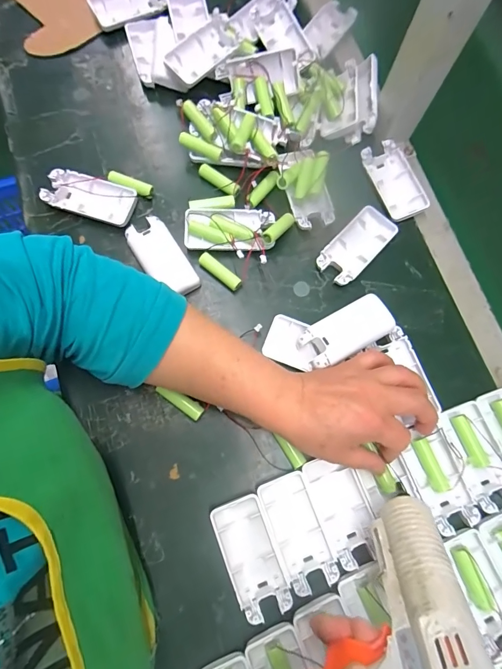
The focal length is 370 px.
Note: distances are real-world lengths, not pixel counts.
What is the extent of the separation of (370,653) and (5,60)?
687mm

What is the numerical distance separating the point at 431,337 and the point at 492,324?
70 millimetres

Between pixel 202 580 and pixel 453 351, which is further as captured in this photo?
pixel 453 351

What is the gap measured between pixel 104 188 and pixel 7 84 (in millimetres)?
203

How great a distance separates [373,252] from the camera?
39.3cm

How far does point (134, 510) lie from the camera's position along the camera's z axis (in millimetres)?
333

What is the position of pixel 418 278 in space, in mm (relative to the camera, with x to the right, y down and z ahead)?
(181, -60, 396)

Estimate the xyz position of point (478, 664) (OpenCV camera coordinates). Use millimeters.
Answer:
(125, 181, 202)

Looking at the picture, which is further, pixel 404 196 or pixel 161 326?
pixel 404 196

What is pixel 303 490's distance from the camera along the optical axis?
1.137 ft

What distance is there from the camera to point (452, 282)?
0.398m

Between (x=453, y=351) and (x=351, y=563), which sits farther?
(x=453, y=351)

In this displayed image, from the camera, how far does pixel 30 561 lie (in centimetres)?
19.3

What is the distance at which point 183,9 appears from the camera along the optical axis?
428 mm

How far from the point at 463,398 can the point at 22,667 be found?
38.5 cm

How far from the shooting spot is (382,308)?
361mm

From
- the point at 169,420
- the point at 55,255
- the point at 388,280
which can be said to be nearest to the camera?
the point at 55,255

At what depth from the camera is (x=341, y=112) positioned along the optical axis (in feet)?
1.375

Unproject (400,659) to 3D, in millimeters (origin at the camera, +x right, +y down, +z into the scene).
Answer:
(90, 197, 223)

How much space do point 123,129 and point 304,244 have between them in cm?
25.0

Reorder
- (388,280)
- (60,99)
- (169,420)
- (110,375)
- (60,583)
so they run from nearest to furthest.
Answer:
(60,583), (110,375), (169,420), (388,280), (60,99)

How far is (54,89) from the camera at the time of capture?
0.440 meters

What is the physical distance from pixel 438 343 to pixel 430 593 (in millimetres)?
230
